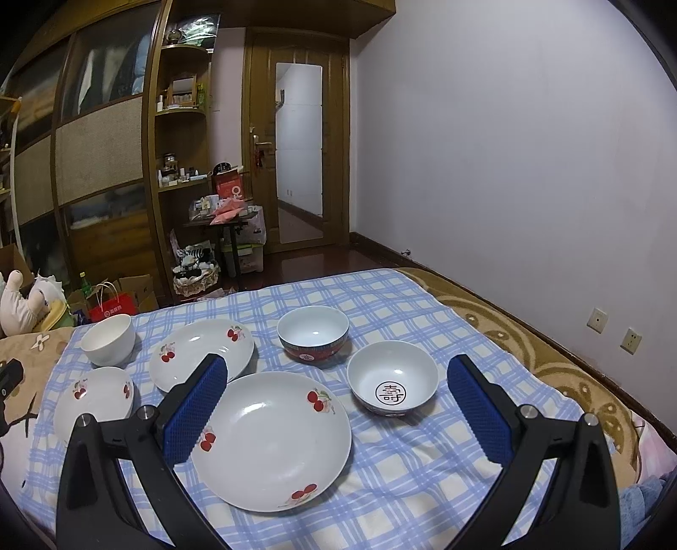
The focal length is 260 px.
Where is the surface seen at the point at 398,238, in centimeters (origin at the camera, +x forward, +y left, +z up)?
(184.9, -43.7, 30.9)

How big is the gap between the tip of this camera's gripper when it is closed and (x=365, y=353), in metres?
0.221

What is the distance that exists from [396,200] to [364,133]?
681 millimetres

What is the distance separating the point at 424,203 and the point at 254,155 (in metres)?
1.291

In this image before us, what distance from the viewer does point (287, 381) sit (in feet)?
1.043

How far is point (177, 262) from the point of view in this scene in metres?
1.332

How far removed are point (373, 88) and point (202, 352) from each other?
2.108m

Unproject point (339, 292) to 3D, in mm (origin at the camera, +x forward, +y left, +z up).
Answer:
(566, -3, -23)

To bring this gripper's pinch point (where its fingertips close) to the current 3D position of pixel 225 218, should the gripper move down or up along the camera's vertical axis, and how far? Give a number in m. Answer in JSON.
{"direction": "up", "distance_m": 0.337}

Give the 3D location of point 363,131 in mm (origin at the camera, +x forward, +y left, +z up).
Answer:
(1910, -208, 1247)

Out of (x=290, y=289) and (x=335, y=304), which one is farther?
(x=290, y=289)

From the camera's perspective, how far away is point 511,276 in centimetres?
107.5

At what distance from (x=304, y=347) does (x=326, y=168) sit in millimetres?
2006

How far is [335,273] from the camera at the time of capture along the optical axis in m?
1.852

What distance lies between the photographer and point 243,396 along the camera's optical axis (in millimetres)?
302

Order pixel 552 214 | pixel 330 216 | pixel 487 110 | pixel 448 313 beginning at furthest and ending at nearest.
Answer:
1. pixel 330 216
2. pixel 487 110
3. pixel 552 214
4. pixel 448 313

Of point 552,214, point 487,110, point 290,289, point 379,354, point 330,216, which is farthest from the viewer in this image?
point 330,216

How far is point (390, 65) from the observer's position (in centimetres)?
138.3

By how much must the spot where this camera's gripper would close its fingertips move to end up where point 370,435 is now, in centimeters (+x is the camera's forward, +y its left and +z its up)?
(13.6, -3.7, -14.4)

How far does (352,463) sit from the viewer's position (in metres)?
0.234

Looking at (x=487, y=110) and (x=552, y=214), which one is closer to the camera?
(x=552, y=214)

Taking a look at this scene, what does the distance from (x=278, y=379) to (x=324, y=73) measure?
7.644ft

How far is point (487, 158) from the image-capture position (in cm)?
103.6

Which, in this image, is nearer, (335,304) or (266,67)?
(335,304)

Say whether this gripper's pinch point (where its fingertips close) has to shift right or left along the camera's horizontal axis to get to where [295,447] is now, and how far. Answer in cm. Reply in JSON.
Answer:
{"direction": "left", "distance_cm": 5.0}

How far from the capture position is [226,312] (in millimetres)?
513

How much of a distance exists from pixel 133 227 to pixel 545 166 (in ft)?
6.867
